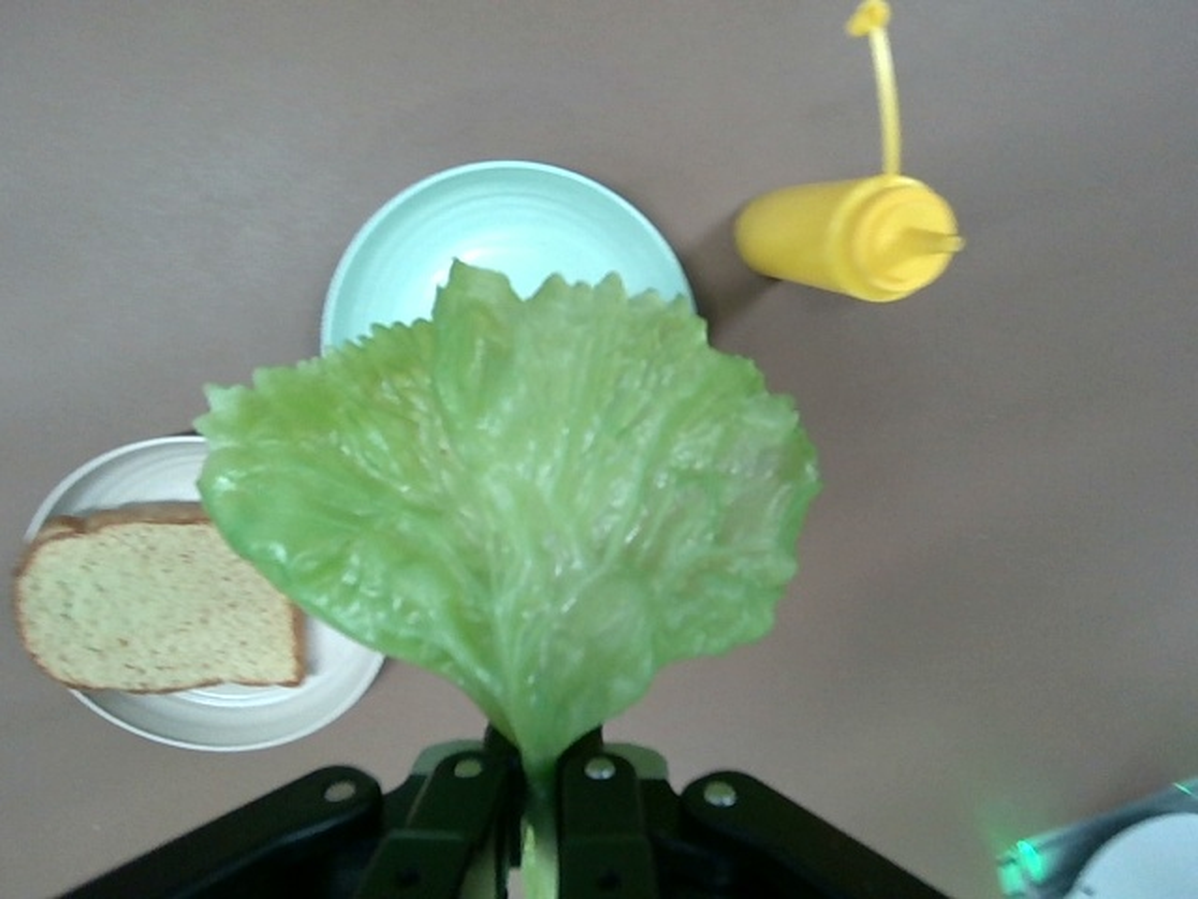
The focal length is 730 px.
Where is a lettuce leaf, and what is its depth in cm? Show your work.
Position in the image: (515, 506)
Endpoints: (318, 617), (731, 356)
Apparent size = √((731 - 318)² + (617 - 356)²) = 489 px
Physical size ≈ 8.7 cm
Depth = focal length × physical size / apparent size = 730 × 8.7 / 489 = 13.0 cm
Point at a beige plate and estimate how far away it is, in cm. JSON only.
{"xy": [223, 712], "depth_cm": 43.8}
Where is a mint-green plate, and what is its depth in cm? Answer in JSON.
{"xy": [506, 216], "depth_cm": 38.4}
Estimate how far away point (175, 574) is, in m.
0.396
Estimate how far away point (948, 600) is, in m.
0.496
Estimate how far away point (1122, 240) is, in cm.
43.4
